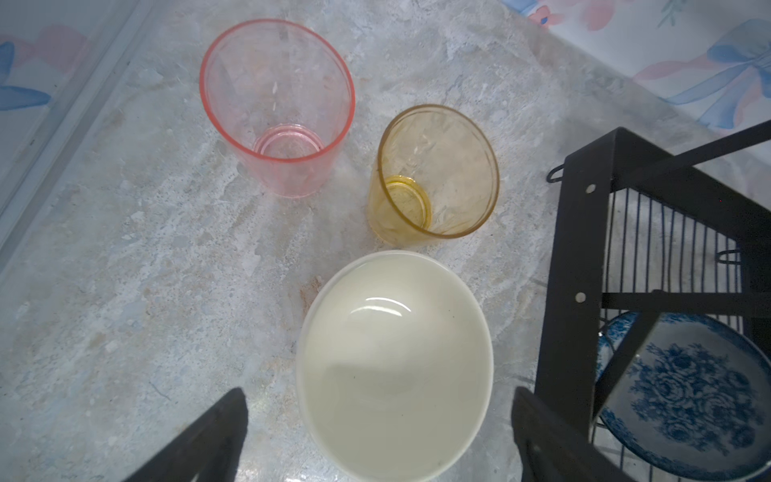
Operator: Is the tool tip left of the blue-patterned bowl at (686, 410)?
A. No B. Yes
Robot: B
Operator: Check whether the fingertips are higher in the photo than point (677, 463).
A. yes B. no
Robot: A
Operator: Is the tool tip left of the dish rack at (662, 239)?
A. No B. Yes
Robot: B
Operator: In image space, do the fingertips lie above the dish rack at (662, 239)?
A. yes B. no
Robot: B
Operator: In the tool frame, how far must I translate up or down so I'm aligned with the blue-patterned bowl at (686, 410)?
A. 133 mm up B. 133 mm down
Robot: B
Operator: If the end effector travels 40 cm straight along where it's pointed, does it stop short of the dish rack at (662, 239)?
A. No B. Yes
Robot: A
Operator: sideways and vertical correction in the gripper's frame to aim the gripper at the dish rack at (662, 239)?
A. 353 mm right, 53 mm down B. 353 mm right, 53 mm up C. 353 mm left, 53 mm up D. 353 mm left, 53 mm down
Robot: A
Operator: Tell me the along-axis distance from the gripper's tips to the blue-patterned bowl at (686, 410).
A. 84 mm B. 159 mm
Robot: A
